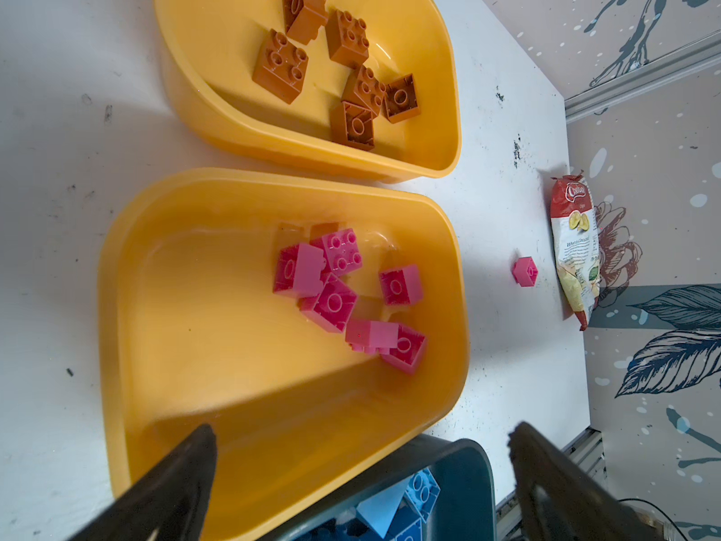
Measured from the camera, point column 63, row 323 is 0.154 m away.
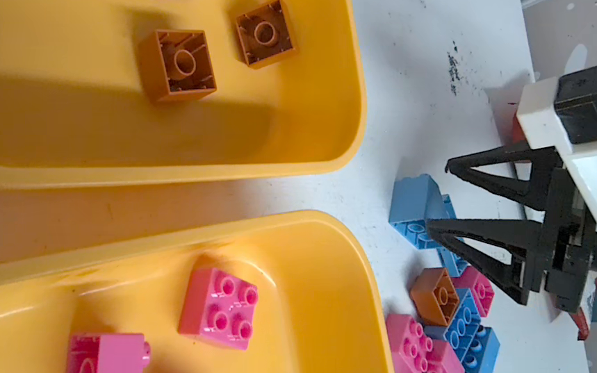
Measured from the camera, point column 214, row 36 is 0.283 m away.
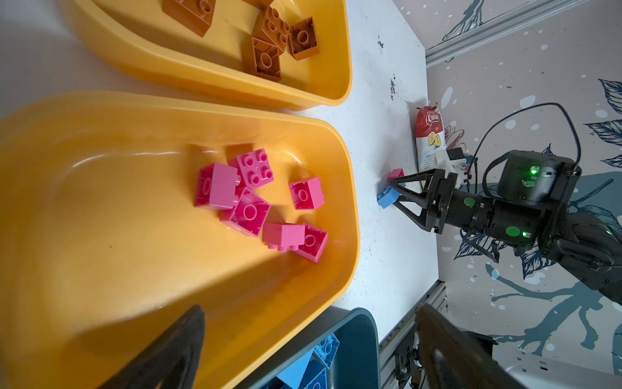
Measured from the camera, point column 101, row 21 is 0.101 m away.
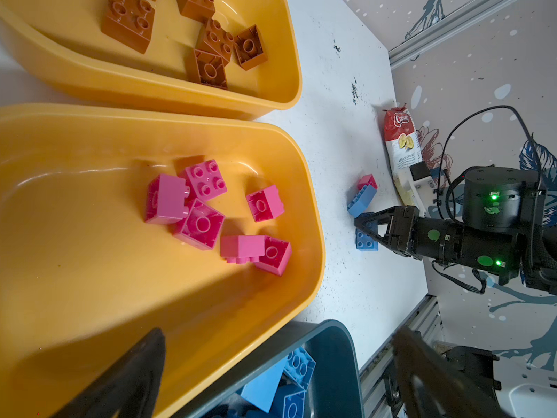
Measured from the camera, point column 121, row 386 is 0.070 m away.
